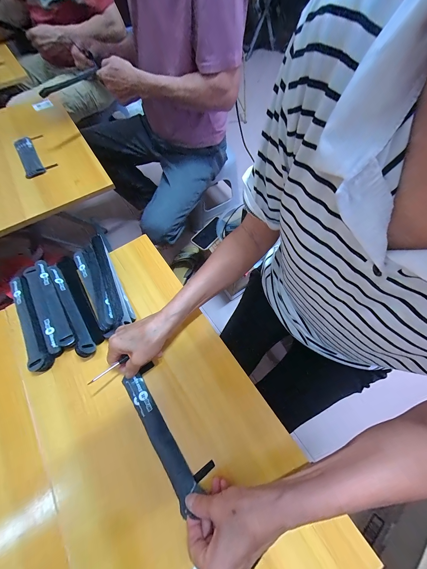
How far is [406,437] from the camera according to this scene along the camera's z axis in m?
0.23

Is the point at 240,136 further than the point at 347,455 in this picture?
Yes

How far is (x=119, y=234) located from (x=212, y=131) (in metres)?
0.71

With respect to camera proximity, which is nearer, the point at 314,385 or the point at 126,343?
the point at 126,343

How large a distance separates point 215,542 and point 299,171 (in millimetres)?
380

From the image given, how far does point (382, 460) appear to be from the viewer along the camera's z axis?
0.22 m

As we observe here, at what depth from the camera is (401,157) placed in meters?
0.14

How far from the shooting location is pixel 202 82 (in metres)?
0.56

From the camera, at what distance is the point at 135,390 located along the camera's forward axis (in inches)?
12.95

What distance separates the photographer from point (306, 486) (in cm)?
22.0

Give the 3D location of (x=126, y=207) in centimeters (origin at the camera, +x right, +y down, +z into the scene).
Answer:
(-44.6, -39.8, 110.2)

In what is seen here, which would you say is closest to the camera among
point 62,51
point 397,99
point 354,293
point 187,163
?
point 397,99

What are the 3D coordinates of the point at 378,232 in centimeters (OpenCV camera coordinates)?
(12.9, -4.0, 16.7)

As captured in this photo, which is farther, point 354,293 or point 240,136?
point 240,136

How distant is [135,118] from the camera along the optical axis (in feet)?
2.79

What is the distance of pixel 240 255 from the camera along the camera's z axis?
349 mm

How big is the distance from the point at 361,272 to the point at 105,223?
3.795 feet

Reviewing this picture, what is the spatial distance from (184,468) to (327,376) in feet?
1.04

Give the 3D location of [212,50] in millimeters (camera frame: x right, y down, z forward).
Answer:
(-3, -567, 518)

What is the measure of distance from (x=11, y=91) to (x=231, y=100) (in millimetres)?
1067

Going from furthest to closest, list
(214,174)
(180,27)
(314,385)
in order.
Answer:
(214,174)
(180,27)
(314,385)

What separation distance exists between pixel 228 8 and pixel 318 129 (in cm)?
56.9

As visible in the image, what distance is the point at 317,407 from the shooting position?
0.41 meters
